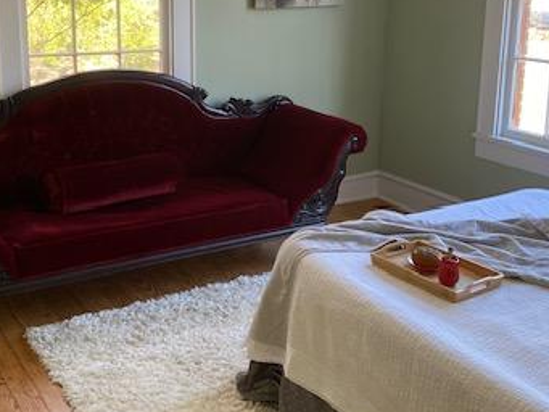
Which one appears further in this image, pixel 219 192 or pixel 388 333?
pixel 219 192

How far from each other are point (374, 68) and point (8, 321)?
2.71 m

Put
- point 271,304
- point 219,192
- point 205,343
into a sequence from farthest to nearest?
point 219,192, point 205,343, point 271,304

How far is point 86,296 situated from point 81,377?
0.75 m

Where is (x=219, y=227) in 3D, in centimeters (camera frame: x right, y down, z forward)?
(-26, 10, 364)

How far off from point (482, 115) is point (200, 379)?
230 cm

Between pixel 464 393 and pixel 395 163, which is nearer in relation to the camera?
pixel 464 393

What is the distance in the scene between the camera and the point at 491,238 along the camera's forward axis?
103 inches

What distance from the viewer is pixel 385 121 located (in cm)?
498

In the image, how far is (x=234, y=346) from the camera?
3.08 m

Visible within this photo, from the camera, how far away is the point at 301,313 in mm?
2399

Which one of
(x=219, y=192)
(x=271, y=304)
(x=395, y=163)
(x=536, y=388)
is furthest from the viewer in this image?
(x=395, y=163)

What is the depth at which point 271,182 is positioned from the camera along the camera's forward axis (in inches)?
158

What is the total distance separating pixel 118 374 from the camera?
9.47 feet

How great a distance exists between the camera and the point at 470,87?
4330 mm

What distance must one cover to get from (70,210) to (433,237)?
1658mm

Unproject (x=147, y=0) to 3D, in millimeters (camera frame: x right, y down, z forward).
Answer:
(-667, -1076, 3970)

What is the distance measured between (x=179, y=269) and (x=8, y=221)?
89cm

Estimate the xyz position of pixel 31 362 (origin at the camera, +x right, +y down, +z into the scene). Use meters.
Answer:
(-0.93, 0.60, 3.01)

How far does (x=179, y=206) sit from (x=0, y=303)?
2.97ft

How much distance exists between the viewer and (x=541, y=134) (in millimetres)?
4051

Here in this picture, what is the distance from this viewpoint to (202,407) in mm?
2682

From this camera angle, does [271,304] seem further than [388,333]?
Yes
